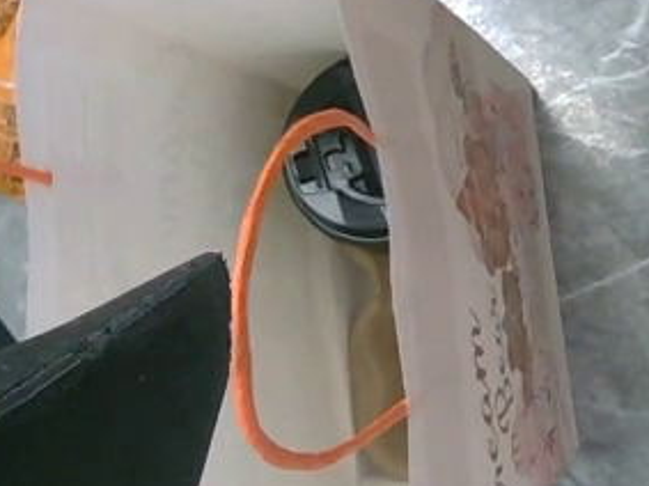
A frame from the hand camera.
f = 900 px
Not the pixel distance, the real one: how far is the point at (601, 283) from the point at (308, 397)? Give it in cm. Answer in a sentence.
The distance separating the point at (601, 283) and the point at (308, 397) is roughly 17.1 cm.
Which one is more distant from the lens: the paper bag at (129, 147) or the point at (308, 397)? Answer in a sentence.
Comparing how far the paper bag at (129, 147) and the point at (308, 397) are from the camera, the farther is the point at (308, 397).
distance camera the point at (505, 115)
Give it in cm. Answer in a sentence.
The distance between the lens and the point at (505, 115) is 43.7 cm.
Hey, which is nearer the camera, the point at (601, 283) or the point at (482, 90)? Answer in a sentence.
Comparing the point at (601, 283) and the point at (482, 90), the smaller distance from the camera belongs to the point at (482, 90).
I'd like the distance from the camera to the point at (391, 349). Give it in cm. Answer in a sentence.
The distance from the camera to the point at (391, 349) is 50.0 cm.
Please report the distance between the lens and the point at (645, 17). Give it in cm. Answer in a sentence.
From the lens, the point at (645, 17) is about 48.5 cm away.
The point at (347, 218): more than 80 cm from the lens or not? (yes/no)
no
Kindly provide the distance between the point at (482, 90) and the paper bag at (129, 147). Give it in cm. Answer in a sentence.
Measured point to point, the point at (482, 90) and the paper bag at (129, 147) are 15.4 cm apart.
